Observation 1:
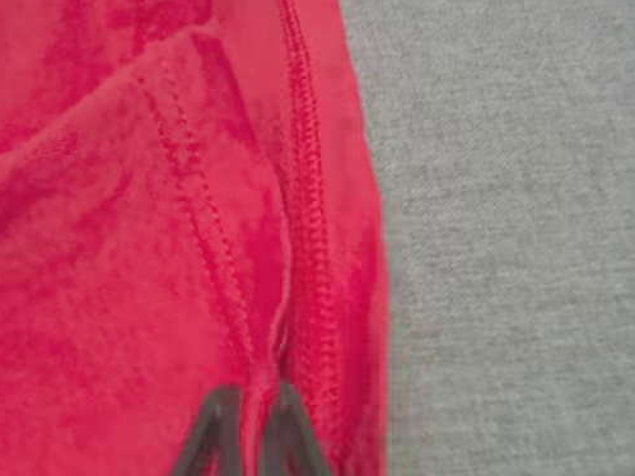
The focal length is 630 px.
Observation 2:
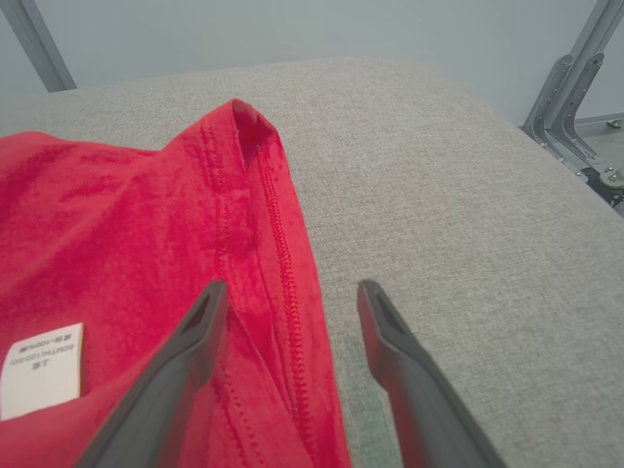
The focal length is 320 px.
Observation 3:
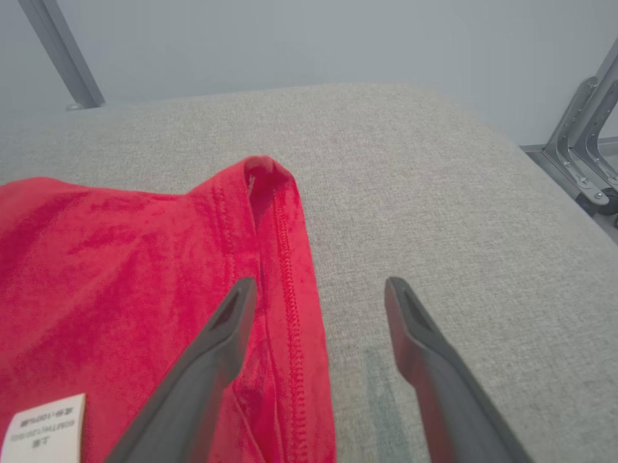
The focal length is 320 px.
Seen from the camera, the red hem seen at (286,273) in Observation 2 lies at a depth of 13 centimeters.
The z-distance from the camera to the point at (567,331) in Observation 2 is 13 centimeters.
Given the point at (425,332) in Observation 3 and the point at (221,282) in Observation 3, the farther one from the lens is the point at (221,282) in Observation 3.
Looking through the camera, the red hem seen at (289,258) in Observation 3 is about 15 centimeters away.
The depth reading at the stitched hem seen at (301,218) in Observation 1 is 12 centimeters.
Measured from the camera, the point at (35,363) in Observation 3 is 12 centimeters away.
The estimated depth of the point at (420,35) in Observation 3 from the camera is 56 centimeters.
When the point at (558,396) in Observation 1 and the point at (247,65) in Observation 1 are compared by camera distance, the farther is the point at (247,65) in Observation 1.
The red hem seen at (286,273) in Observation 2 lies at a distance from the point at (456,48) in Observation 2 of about 68 centimeters.
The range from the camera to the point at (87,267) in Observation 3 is 15 centimeters.
